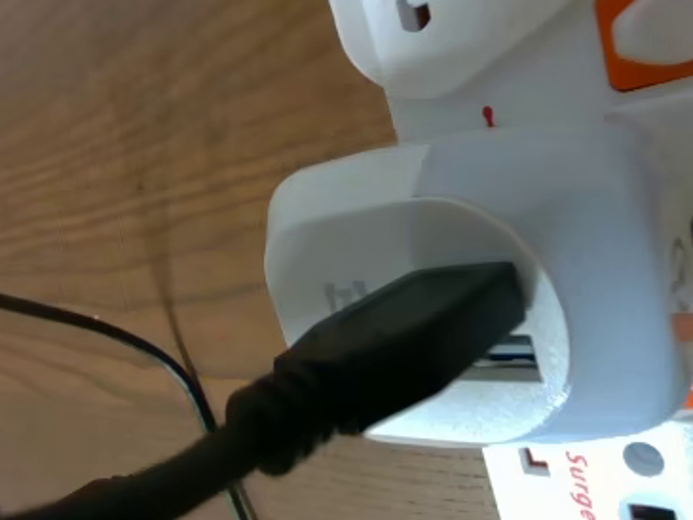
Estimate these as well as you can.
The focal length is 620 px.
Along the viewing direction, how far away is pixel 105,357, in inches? The depth is 11.4 inches.
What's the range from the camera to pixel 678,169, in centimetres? It's about 8.9 centimetres away.
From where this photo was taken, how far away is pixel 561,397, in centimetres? About 7.5 centimetres from the camera.
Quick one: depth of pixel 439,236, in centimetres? Maybe 7.9 centimetres.
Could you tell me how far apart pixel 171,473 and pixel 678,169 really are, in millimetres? ~81 millimetres
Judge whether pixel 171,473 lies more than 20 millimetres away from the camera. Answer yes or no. yes
